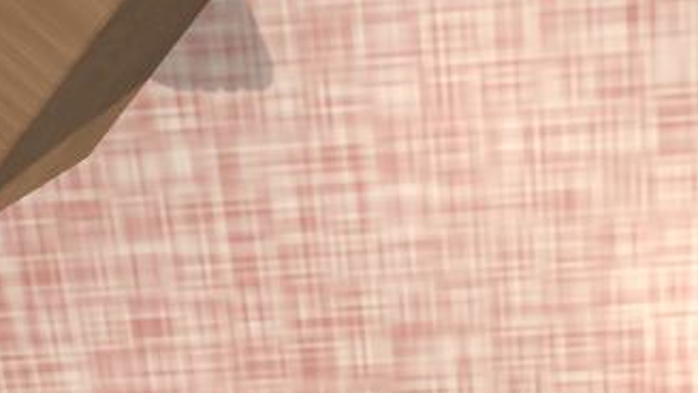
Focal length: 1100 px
The depth at point (415, 201) is 19.5 centimetres.
Measured from the camera, point (391, 69) is 19.0 centimetres away.
The distance from the camera to point (466, 321) is 19.9 centimetres.
The distance from point (391, 69) to point (154, 297) is 6.1 centimetres.
Point (154, 297) is at a depth of 20.4 centimetres.
The distance between the lens and point (378, 105) is 19.2 centimetres.
